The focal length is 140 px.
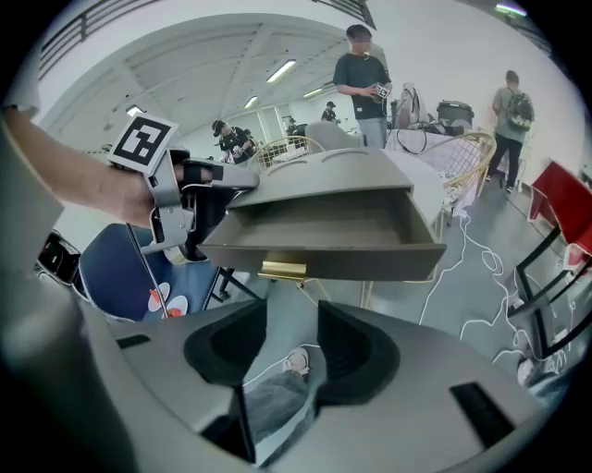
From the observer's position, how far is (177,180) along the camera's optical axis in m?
0.136

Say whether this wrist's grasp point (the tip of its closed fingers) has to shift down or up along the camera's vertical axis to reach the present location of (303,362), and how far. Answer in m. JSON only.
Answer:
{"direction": "down", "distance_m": 0.527}

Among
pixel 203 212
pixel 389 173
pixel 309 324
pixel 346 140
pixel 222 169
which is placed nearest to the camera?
pixel 389 173

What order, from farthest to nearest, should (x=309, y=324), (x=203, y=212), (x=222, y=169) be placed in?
(x=309, y=324) → (x=203, y=212) → (x=222, y=169)

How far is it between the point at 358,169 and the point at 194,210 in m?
0.230

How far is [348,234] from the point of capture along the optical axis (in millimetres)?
145

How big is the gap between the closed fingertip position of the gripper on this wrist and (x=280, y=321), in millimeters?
784

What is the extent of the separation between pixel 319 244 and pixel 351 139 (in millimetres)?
1037

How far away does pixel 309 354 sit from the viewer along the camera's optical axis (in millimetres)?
555

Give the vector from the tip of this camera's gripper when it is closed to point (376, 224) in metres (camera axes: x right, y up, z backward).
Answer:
(0.097, 0.063, -0.036)

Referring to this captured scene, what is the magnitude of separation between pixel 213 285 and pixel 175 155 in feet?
1.653

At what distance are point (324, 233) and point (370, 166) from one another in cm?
10.8

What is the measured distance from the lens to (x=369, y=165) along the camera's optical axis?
162mm

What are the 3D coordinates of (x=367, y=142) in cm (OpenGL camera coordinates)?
(59.9, 75.4, -95.5)

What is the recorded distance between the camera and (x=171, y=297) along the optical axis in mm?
448

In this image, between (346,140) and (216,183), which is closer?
(216,183)

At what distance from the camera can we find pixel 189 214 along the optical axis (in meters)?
0.154

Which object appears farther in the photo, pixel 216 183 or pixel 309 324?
pixel 309 324

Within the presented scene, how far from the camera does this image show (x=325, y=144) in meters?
0.893

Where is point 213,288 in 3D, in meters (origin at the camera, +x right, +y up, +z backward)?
(-0.321, -0.215, -0.485)

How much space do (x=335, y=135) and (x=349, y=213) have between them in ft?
3.094

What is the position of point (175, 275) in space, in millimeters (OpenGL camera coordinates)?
(-591, -206, -553)

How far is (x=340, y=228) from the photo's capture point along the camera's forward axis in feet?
0.509

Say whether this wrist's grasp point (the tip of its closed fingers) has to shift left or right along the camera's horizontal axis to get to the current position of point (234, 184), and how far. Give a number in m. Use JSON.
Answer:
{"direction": "left", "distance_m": 0.075}

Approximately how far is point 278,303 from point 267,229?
780 mm

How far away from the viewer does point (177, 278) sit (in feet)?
1.754

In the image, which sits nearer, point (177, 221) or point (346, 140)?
point (177, 221)
